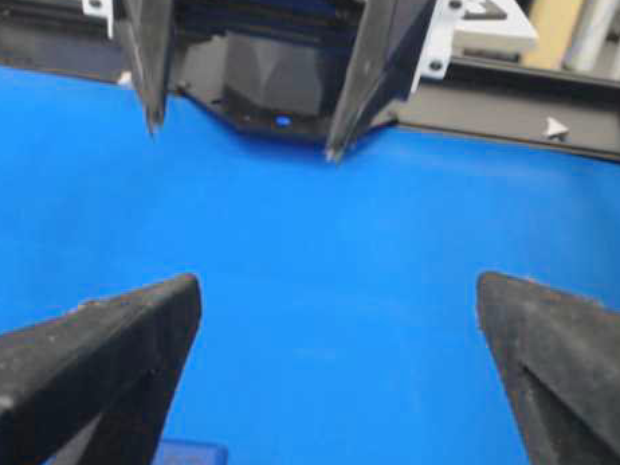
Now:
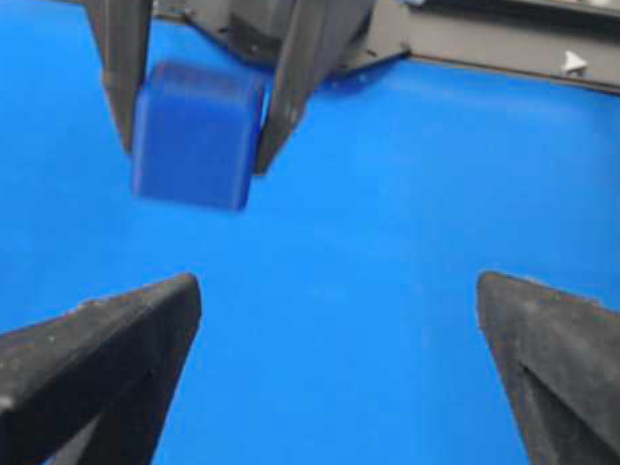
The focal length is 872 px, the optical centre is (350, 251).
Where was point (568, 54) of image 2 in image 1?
[549, 120]
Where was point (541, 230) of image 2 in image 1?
hidden
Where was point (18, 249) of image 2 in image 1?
[18, 313]
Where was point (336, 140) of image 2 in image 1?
[326, 205]
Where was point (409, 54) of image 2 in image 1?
[397, 122]
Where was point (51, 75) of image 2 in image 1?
[51, 146]
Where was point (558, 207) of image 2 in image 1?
[543, 267]
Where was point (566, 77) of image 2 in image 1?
[548, 142]
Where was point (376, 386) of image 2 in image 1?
[367, 443]
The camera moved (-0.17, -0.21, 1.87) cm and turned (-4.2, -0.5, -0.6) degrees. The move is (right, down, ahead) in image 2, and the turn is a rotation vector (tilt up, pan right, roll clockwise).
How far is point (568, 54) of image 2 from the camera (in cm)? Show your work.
Match in image 1: (549, 120)
Lens distortion: small
Corrected for the turn = (549, 120) rotated by (4.2, 0.5, 0.6) degrees = (562, 56)
Shift in x = 562 - 568 = -6 px, too small to triangulate
Depth ≈ 83.8 cm
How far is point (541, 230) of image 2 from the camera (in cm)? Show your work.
Match in image 1: hidden, so can't triangulate
Depth ≈ 63.2 cm
